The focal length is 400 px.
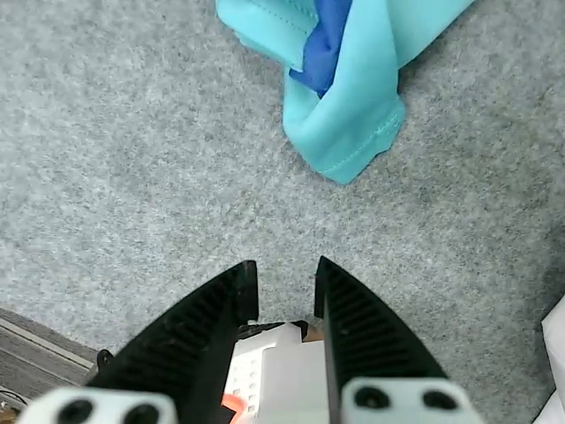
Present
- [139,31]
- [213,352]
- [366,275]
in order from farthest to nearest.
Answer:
[366,275] → [139,31] → [213,352]

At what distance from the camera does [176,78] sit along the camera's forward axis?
7.51 inches

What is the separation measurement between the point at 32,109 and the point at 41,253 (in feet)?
0.27

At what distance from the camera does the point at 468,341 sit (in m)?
0.25

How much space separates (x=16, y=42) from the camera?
186 millimetres

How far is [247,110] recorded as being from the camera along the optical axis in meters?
0.20

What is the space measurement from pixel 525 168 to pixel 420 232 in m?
0.06

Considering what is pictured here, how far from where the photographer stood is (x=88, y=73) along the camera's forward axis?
0.624 ft

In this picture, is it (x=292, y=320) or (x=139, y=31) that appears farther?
(x=292, y=320)

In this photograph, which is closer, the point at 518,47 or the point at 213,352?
the point at 213,352

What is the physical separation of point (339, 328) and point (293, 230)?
0.12 m

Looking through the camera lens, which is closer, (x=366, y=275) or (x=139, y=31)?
(x=139, y=31)

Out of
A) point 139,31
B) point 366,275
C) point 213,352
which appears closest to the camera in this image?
point 213,352

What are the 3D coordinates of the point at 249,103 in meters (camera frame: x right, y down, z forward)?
(-0.010, -0.051, 0.194)

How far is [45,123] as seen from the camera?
0.658 feet

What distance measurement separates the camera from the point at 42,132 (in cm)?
20.3

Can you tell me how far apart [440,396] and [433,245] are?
0.16 metres

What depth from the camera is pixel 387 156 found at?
7.99 inches

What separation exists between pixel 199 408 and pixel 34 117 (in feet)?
0.58

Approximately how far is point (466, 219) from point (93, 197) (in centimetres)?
20.0

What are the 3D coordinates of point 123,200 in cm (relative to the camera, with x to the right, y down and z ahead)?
(-7.9, -0.4, 21.5)

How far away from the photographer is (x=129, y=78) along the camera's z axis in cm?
19.1

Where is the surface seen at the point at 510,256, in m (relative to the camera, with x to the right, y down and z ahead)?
(0.133, 0.026, 0.224)
